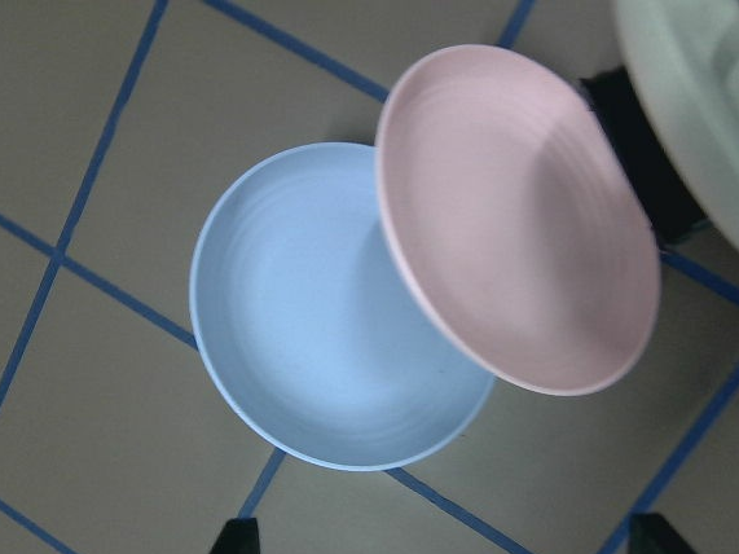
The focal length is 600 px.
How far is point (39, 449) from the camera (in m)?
0.52
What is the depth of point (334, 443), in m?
0.37
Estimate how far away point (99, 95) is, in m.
0.46
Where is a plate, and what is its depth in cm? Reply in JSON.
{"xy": [517, 227], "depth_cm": 34.5}
